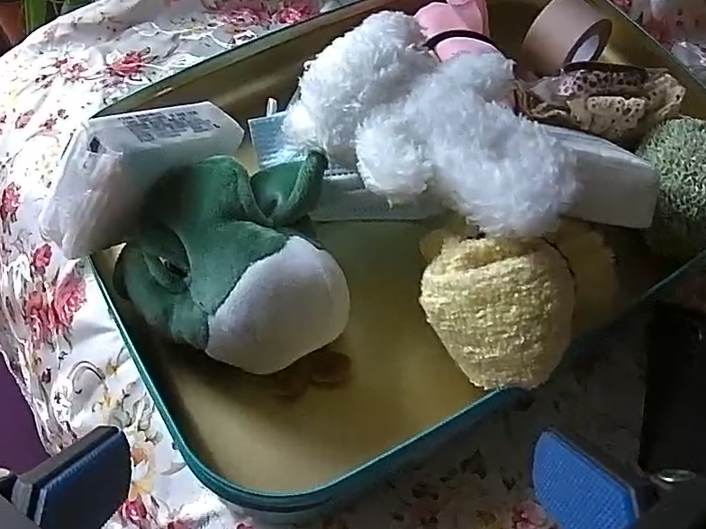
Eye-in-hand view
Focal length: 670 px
Query: The pink soft toy is the goal: which vertical direction on screen gets the teal tin tray located at (330, 485) there?
a) down
b) up
Result: b
Query: which way does the tape roll located at (568, 31) move in the image to get to the green knitted ball, up or down?
a) down
b) up
Result: a
Query: The yellow knitted roll located at (496, 305) is fixed in place. Closer to the camera or farther from it: which way does the pink soft toy have to go to reach it?
a) closer
b) farther
Result: a
Query: Imagine someone sliding the white packet over to the teal tin tray located at (330, 485). Right or left, in the image?
a) right
b) left
Result: a
Query: vertically in the picture, does the yellow knitted roll located at (496, 305) go down or up to reach the pink soft toy?
a) down
b) up
Result: b
Query: Hey, can you tell me whether the teal tin tray located at (330, 485) is closer to the camera or farther from it than the pink soft toy?
a) closer
b) farther
Result: a
